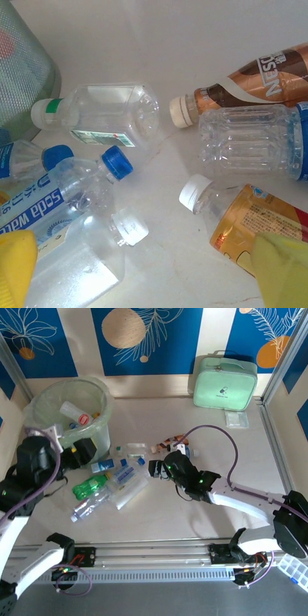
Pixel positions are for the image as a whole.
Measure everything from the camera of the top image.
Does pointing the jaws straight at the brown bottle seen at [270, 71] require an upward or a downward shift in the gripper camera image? up
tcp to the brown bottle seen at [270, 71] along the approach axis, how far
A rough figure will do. roughly 15 cm
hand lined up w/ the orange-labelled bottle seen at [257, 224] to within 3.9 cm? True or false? false
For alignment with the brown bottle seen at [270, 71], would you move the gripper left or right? right
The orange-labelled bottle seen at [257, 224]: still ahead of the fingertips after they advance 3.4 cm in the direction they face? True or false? true
